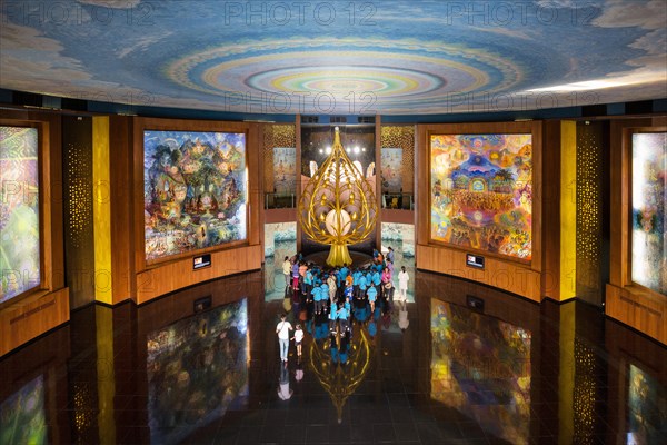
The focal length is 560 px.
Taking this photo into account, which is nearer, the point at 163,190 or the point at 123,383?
the point at 123,383

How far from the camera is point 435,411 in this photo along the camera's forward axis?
8289 millimetres

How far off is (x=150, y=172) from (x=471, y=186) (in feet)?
29.0

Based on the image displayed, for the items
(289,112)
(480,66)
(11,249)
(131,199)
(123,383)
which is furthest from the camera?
(289,112)

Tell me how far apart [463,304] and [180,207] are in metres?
7.89

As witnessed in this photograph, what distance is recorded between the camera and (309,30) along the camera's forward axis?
5414mm

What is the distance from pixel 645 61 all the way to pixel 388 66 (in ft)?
10.1

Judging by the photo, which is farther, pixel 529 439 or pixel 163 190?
pixel 163 190

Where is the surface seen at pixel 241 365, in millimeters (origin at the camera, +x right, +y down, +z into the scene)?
(-1629, 2537, 9977)

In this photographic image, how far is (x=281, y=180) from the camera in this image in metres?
22.8

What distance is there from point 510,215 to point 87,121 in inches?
433

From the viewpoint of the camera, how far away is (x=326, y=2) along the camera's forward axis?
14.4 feet

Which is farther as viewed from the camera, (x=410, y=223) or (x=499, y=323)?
(x=410, y=223)

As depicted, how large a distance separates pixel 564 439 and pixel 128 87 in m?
8.54

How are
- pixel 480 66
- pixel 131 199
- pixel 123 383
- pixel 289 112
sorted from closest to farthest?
pixel 480 66 → pixel 123 383 → pixel 131 199 → pixel 289 112

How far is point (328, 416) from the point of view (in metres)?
8.13

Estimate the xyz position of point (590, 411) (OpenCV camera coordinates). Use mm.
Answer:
(3776, 2765, 8242)

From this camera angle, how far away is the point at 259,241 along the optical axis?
58.7 feet

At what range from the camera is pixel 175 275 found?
1498 centimetres

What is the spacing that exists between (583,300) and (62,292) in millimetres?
12155

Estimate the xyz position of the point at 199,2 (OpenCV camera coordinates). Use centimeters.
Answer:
(-103, -170, 434)

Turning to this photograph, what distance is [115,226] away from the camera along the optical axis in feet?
44.7

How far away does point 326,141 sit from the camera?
17.3 m
